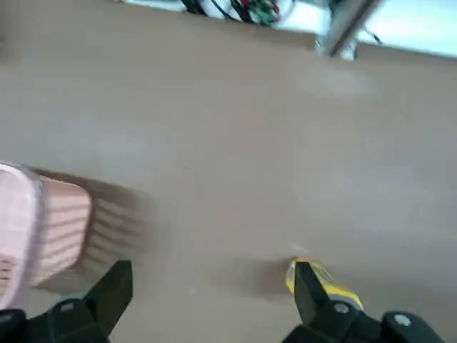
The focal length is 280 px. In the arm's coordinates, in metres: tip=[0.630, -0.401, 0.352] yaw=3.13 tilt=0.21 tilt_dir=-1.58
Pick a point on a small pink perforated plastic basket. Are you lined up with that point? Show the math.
Small pink perforated plastic basket: at (45, 211)
Going straight down, the gripper lands at: (228, 219)
Gap right in the image ≈ -0.222 m
Gap up in the image ≈ 0.022 m
Image right, in the arm's axes = (cos(yaw), sin(yaw)) = (cos(3.13), sin(3.13)) = (-1.000, 0.012)
Image up, in the arm's axes = (-sin(yaw), cos(yaw)) = (-0.012, -1.000)
Move = gap right × image right + gap up × image up = -0.222 × (-1.000, 0.012) + 0.022 × (-0.012, -1.000) = (0.222, -0.025) m
Target = tip + move = (0.630, -0.401) + (0.222, -0.025) = (0.852, -0.426) m
Length of the move = √(0.222² + (-0.025)²) = 0.223 m
Lined up (within 0.02 m)? 0.223 ≥ 0.02, so no
